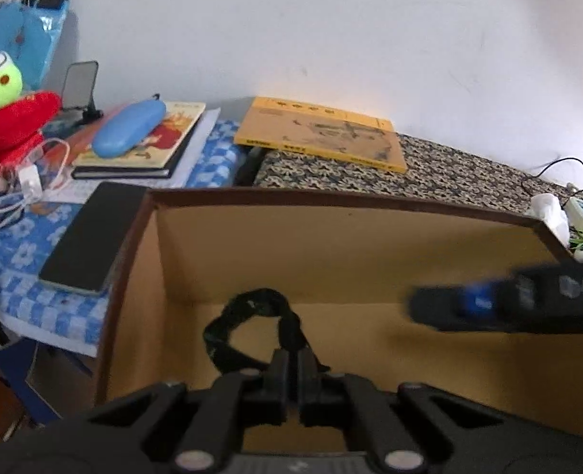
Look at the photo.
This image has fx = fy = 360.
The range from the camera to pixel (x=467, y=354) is twenty-seven centimetres.
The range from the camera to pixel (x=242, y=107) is sixty-five centimetres.
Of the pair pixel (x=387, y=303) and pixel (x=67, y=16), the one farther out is pixel (x=67, y=16).
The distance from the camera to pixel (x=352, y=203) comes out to twenty-four centimetres.
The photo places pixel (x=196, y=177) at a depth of forty-four centimetres.
